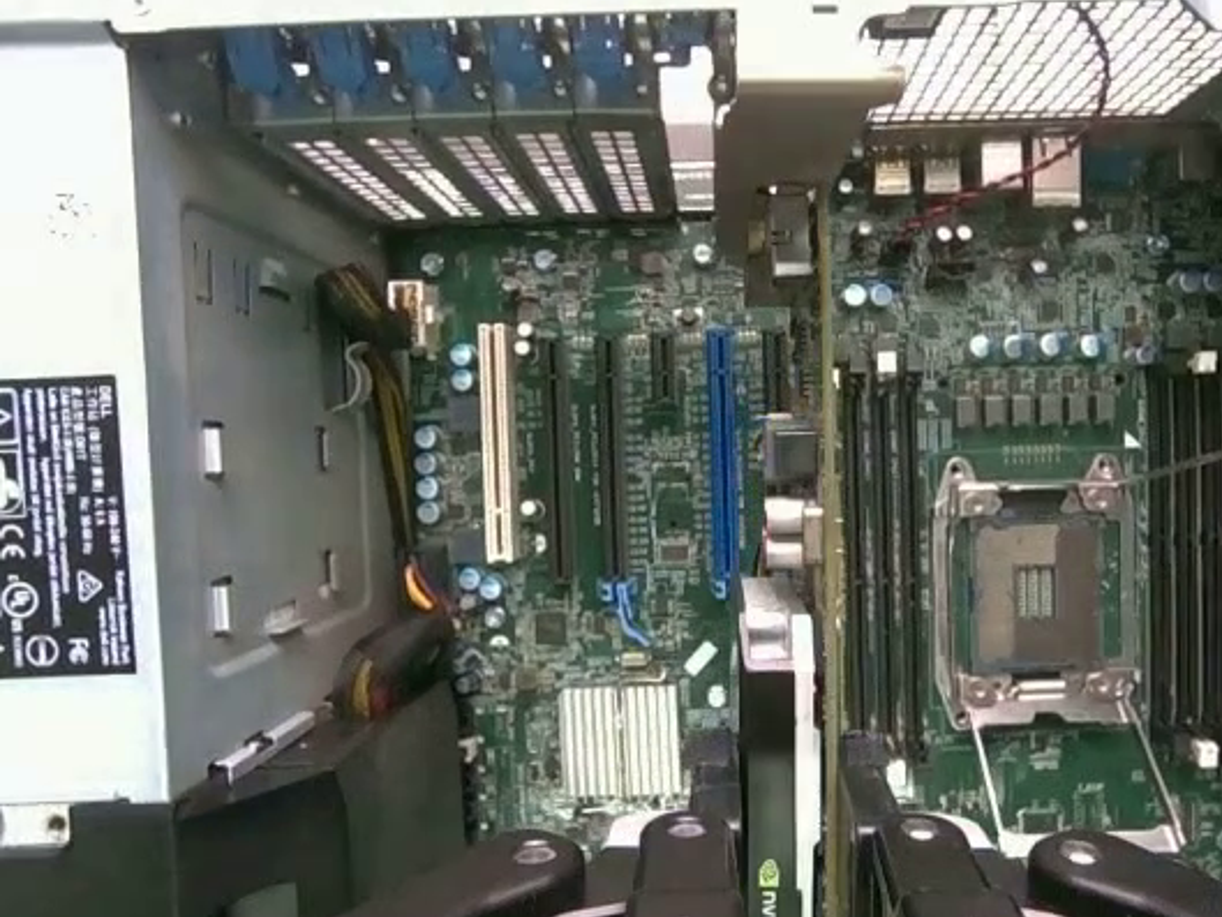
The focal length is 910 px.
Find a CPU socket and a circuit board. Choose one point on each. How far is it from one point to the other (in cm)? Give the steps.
CPU socket: at (1033, 557), depth ≈ 34.2 cm
Circuit board: at (597, 634), depth ≈ 34.2 cm
Gap across the image ≈ 16.7 cm
Depth gap = 34.2 − 34.2 = 0.0 cm
Distance = √(gap across the image² + depth gap²) = √(16.7² + 0.0²) = 16.7 cm
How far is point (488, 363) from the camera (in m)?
0.325
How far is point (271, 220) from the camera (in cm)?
25.2
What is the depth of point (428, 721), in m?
0.295
